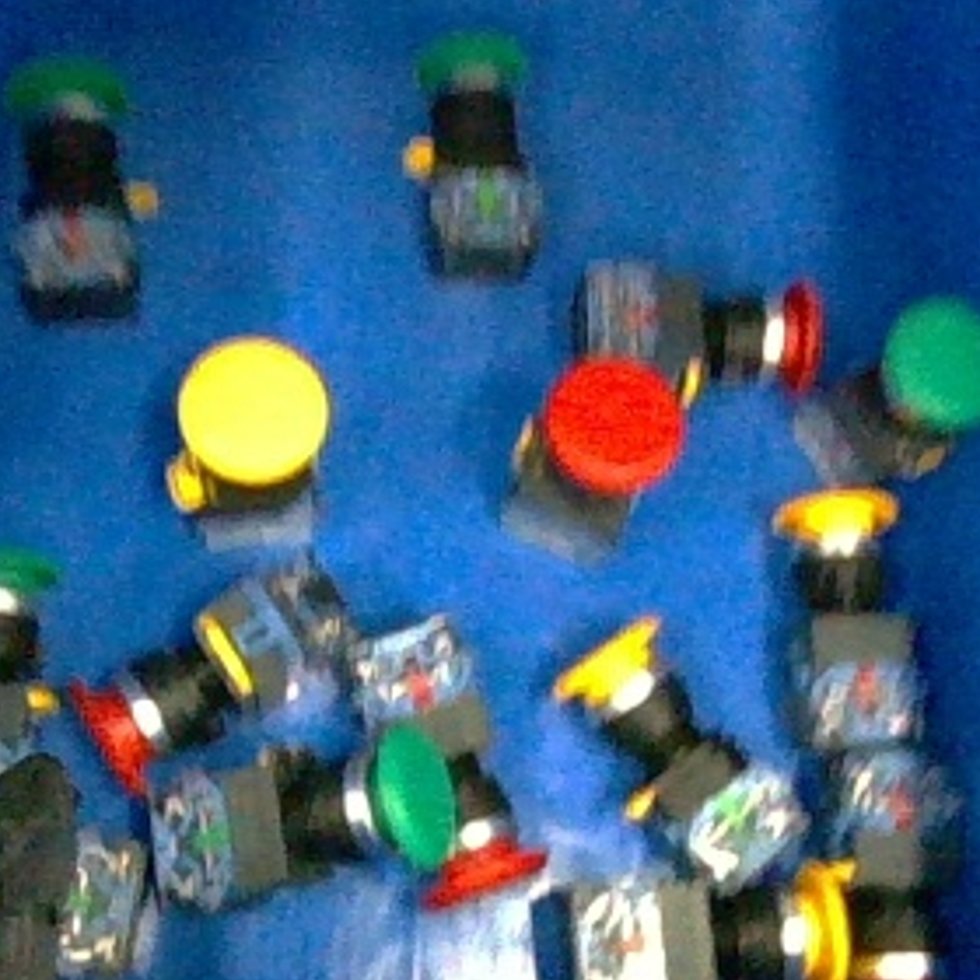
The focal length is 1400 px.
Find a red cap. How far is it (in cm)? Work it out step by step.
Pixel: (614, 414)
Opposite edges: (552, 396), (674, 457)
Span in the image = sqrt((674 - 552)^2 + (457 - 396)^2) = 136 px
True span: about 3.6 cm
Distance from the camera = focal length * true span / span in the image = 1400 * 3.6 / 136 = 37.1 cm
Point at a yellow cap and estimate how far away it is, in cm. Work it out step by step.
Pixel: (250, 400)
Opposite edges: (180, 411), (327, 411)
Span in the image = 327 - 180 = 147 px
True span: about 3.8 cm
Distance from the camera = focal length * true span / span in the image = 1400 * 3.8 / 147 = 36.2 cm
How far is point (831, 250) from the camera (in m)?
0.491
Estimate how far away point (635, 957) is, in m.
0.370
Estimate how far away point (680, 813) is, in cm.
38.7
